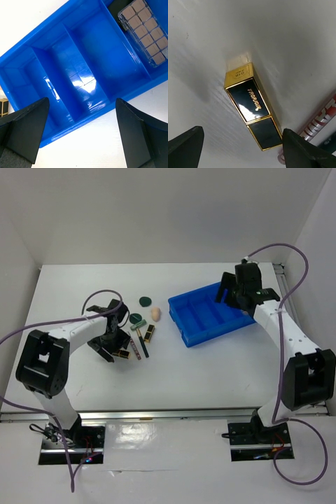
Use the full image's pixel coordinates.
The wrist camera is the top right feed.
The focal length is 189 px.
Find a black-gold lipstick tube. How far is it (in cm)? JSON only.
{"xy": [253, 106], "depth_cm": 13.9}
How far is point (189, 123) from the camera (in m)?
0.176
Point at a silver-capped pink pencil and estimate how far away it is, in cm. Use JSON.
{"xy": [335, 106], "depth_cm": 15.3}
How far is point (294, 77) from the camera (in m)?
0.150
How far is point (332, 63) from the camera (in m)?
0.143
